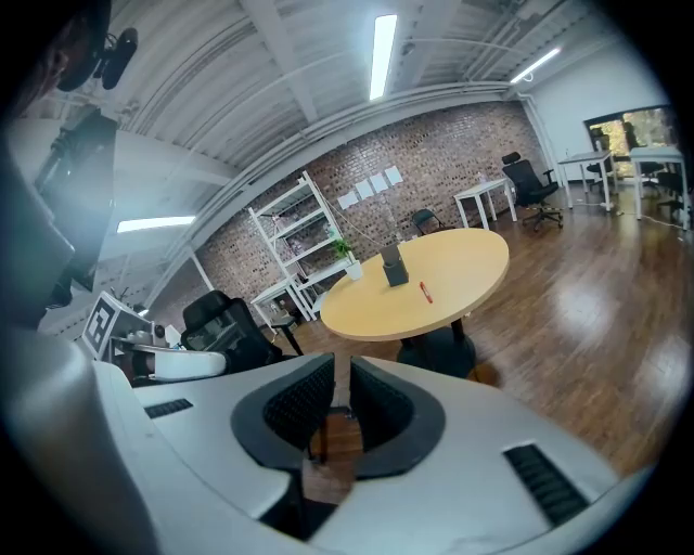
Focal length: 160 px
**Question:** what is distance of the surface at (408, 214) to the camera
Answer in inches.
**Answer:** ~101.4 inches.

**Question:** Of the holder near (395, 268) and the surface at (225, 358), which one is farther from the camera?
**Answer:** The holder near (395, 268).

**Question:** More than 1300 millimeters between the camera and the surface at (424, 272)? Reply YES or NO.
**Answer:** NO.

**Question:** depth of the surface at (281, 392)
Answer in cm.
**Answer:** ~6.0 centimeters.

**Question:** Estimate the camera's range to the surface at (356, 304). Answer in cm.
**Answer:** ~71.8 centimeters.

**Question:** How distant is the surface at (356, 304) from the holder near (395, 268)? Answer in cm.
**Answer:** ~23.1 centimeters.

